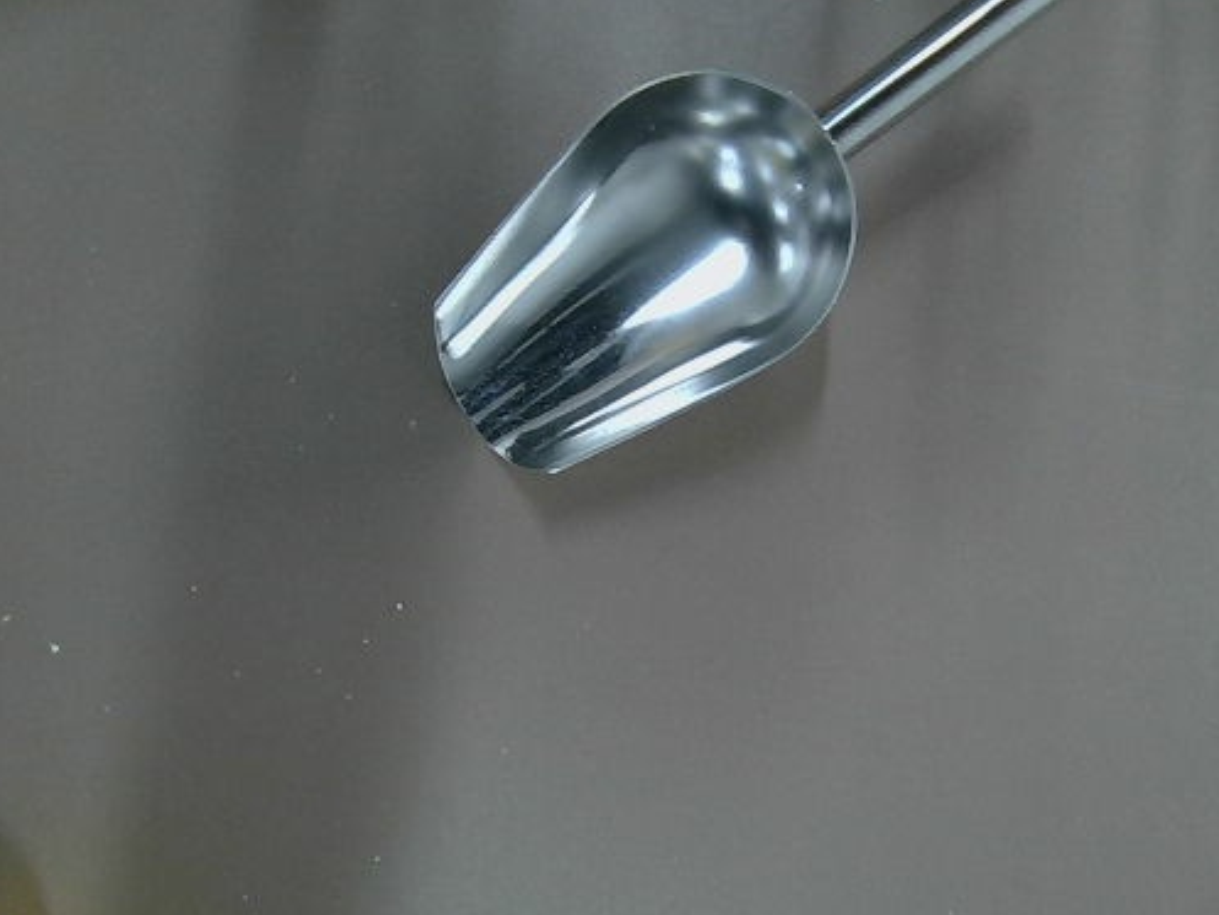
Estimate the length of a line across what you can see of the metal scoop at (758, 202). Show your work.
True size ≈ 9.0 cm
Edges: (644, 88), (843, 287)
Apparent size = √((843 − 644)² + (287 − 88)²) = 281 px
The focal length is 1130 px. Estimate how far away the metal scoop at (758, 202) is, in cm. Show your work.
Depth = focal length × true size / apparent size = 1130 × 9.0 / 281 = 36.2 cm
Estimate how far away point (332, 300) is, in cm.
39.6
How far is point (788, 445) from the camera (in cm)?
39.9
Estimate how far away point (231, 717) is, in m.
0.389
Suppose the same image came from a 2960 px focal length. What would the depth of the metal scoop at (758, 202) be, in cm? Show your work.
Depth = focal length × true size / apparent size = 2960 × 9.0 / 281 = 94.8 cm
